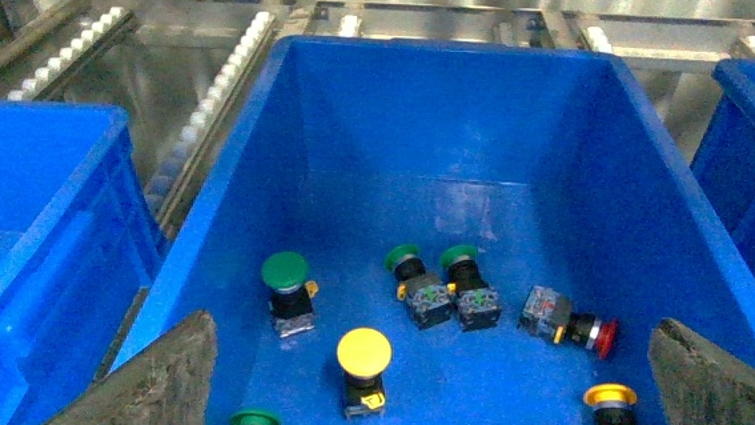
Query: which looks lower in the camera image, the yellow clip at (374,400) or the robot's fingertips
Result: the yellow clip at (374,400)
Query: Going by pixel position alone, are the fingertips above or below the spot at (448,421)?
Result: above
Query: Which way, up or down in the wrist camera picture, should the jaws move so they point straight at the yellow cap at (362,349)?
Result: down
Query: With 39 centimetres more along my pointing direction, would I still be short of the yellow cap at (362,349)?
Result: no
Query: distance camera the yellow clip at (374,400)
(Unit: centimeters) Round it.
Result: 41
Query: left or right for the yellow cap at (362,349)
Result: left
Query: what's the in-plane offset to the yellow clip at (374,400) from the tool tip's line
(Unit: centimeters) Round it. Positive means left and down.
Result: 1, 26
